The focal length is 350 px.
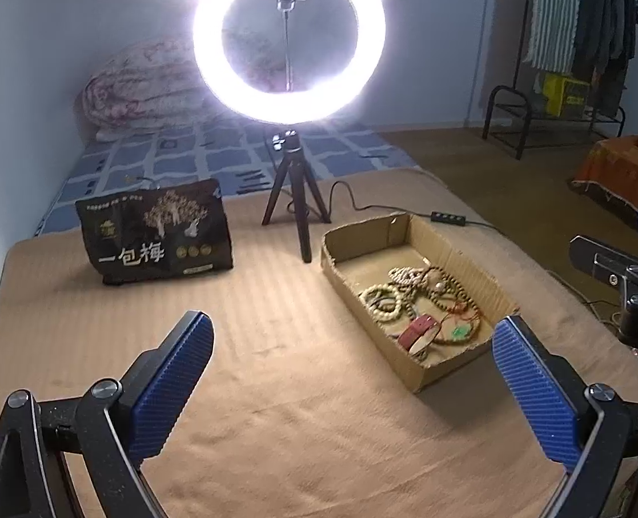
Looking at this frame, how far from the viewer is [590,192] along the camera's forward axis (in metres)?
1.368

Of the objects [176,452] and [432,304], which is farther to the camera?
[432,304]

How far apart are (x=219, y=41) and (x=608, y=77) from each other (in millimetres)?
2592

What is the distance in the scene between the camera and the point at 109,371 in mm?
384

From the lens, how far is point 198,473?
300mm

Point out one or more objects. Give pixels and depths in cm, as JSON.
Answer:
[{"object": "rolled quilt", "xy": [143, 91], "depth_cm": 98.5}]

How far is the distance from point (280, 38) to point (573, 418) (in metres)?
1.754

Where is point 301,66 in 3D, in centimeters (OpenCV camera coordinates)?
(-2.9, -26.3, 43.3)

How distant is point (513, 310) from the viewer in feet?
1.286

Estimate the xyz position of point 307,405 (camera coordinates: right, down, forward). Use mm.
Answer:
(-16, 165, 370)

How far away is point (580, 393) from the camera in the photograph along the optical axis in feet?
0.224

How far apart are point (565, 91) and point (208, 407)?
239.0cm

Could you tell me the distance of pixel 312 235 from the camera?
62.2 centimetres

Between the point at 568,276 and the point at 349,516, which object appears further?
the point at 568,276

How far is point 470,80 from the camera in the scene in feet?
6.245

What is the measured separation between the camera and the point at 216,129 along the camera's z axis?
1085 mm

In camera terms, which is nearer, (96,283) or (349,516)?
(349,516)

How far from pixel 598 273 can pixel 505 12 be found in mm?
2435
